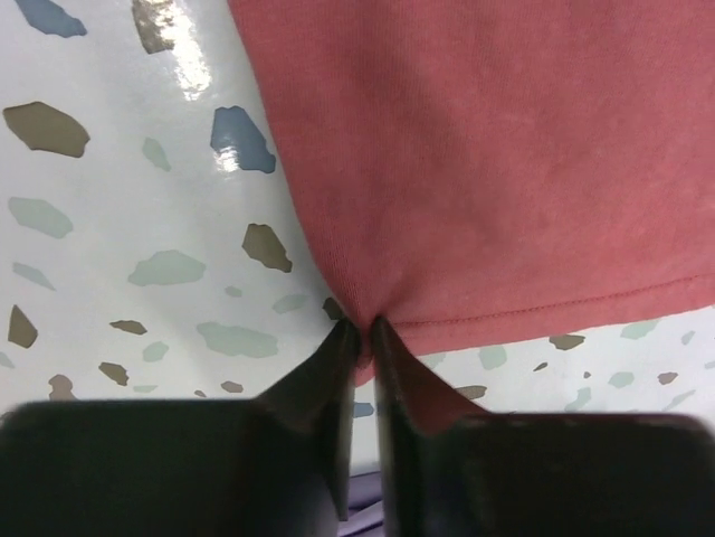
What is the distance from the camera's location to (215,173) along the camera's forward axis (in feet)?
0.359

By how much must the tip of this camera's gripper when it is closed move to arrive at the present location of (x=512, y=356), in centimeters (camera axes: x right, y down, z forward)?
(5.9, 1.4, 2.4)

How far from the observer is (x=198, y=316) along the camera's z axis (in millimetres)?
139

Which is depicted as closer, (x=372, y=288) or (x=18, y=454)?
(x=18, y=454)

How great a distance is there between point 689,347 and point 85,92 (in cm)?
22.9

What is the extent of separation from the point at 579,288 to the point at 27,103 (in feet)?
0.530

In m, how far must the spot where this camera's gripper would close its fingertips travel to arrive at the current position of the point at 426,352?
0.028

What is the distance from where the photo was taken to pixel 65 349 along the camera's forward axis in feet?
0.462

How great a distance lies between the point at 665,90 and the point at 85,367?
7.51 inches

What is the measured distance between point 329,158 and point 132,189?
50 millimetres

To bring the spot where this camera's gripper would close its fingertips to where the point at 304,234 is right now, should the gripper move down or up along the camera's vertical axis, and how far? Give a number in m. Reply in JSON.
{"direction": "up", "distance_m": 0.029}

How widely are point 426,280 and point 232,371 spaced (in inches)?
3.05

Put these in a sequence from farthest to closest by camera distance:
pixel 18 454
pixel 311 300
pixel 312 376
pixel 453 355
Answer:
pixel 453 355, pixel 311 300, pixel 312 376, pixel 18 454

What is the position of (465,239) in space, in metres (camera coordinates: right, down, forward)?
(0.029, -0.010, 0.129)

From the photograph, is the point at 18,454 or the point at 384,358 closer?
the point at 18,454

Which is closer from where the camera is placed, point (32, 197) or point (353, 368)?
point (32, 197)

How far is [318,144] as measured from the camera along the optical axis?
0.107m

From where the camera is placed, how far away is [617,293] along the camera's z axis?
0.154 meters

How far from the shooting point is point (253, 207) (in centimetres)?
11.7

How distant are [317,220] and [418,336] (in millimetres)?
60

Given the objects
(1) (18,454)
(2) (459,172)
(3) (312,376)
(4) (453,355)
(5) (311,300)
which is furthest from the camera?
(4) (453,355)

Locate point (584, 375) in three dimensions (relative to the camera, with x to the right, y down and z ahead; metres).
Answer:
(0.094, 0.043, 0.189)

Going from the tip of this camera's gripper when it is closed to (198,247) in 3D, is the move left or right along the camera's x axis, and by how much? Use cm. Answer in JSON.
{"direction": "left", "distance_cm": 4.6}

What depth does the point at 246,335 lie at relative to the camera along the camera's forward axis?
14.7 centimetres

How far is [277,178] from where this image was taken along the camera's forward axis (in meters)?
0.112

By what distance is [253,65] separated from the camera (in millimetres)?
93

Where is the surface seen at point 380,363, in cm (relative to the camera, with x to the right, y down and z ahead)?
(0.4, 2.4, 11.9)
